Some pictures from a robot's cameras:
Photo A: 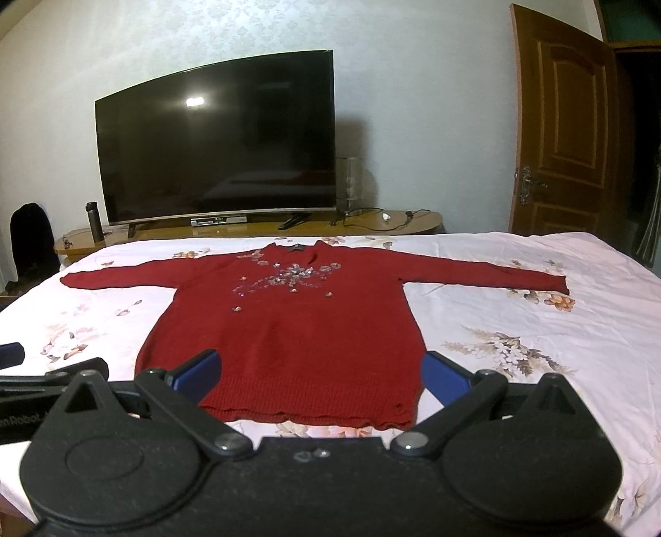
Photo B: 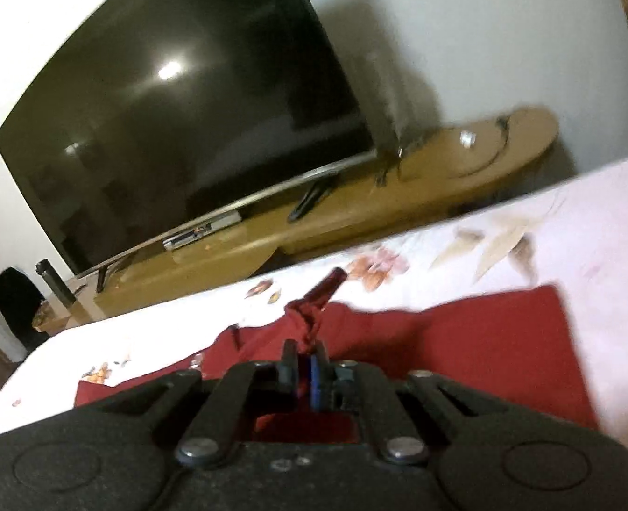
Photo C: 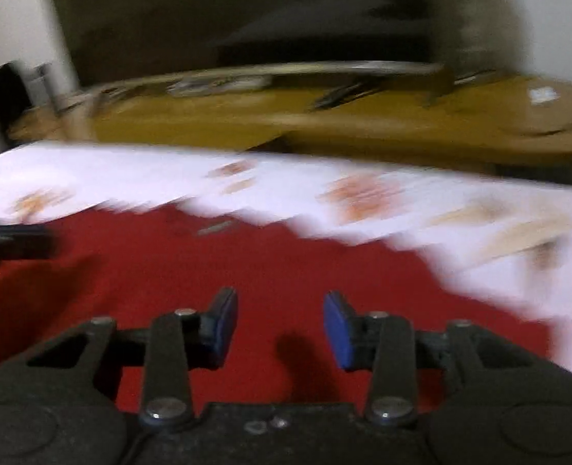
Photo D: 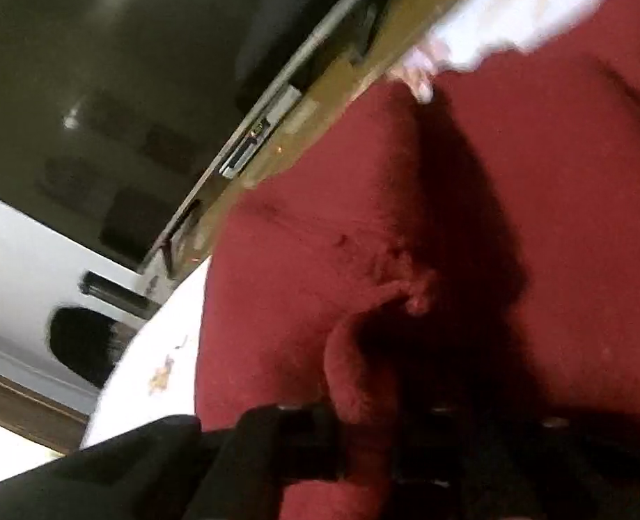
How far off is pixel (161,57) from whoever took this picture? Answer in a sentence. The distance from the camera to pixel (161,57) is 0.90 m.
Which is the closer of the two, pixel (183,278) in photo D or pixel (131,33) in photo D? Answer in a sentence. Of pixel (183,278) in photo D and pixel (131,33) in photo D, the shallower in depth is pixel (131,33) in photo D.
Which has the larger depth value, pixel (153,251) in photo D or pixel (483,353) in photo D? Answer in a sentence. Out of pixel (153,251) in photo D and pixel (483,353) in photo D, the one further from the camera is pixel (153,251) in photo D.
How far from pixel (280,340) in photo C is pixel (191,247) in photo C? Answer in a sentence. From pixel (191,247) in photo C to pixel (280,340) in photo C it is 0.12 m.
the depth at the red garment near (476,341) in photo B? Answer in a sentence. The red garment near (476,341) in photo B sits 0.22 m from the camera.
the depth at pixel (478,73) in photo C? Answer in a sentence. The photo places pixel (478,73) in photo C at a depth of 0.74 m.
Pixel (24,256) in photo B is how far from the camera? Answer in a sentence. Along the camera's viewing axis, pixel (24,256) in photo B is 1.54 m out.
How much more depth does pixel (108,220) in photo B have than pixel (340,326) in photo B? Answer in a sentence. Pixel (108,220) in photo B is more remote from the camera than pixel (340,326) in photo B by 0.70 m.
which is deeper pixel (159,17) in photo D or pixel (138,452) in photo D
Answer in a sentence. As for pixel (159,17) in photo D and pixel (138,452) in photo D, the farther away is pixel (159,17) in photo D.
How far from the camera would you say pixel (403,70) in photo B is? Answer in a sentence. Pixel (403,70) in photo B appears at a camera distance of 0.89 m.
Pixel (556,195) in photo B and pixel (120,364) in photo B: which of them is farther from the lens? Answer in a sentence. Comparing pixel (120,364) in photo B and pixel (556,195) in photo B, the more distant object is pixel (120,364) in photo B.
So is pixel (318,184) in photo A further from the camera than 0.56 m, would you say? yes
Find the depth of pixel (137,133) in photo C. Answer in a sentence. The camera depth at pixel (137,133) in photo C is 0.87 m.
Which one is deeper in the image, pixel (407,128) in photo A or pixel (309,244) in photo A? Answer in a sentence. Of pixel (309,244) in photo A and pixel (407,128) in photo A, the one with the larger depth is pixel (407,128) in photo A.
